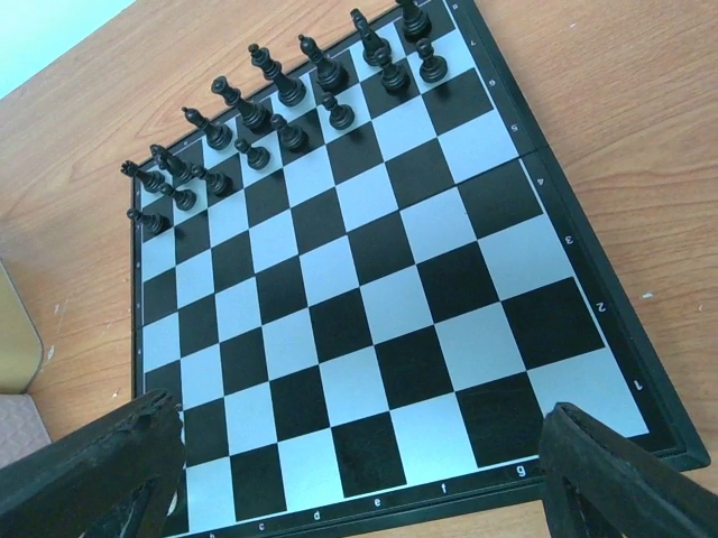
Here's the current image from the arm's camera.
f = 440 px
How far is the board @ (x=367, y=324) from where the picture was taken? -> 0.219 m
aim check on the board, tolerance 0.04 m
Reply YES or NO. -> NO
